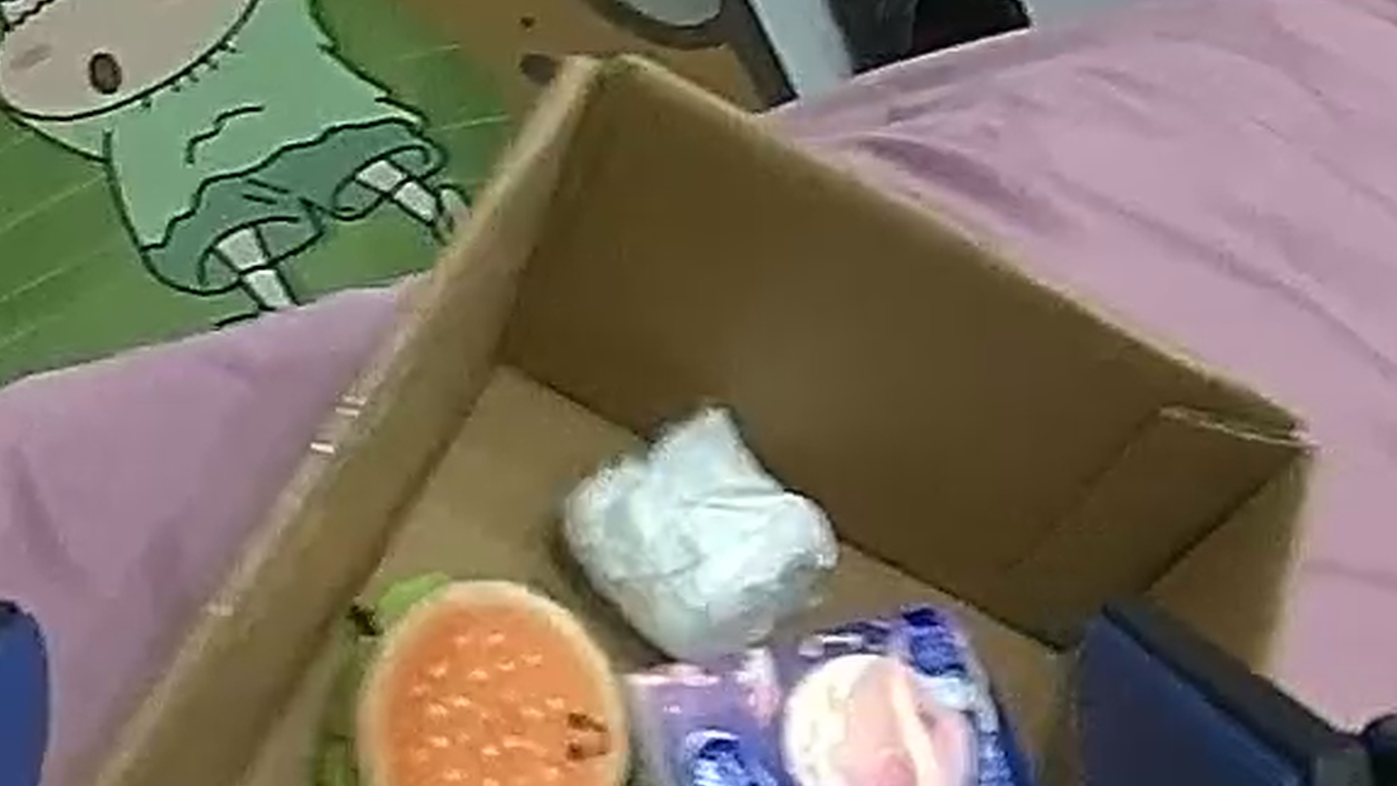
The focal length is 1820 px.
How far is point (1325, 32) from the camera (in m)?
0.532
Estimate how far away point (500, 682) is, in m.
0.307
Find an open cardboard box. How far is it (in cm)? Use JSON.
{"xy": [909, 339], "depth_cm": 33.4}
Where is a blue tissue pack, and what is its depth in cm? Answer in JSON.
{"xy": [860, 758], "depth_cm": 31.7}
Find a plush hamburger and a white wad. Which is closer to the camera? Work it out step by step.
Plush hamburger: pixel (487, 740), depth ≈ 30.1 cm
White wad: pixel (694, 534), depth ≈ 33.4 cm
Compare the depths: 30.1 < 33.4
Answer: plush hamburger
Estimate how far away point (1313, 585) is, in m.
0.401
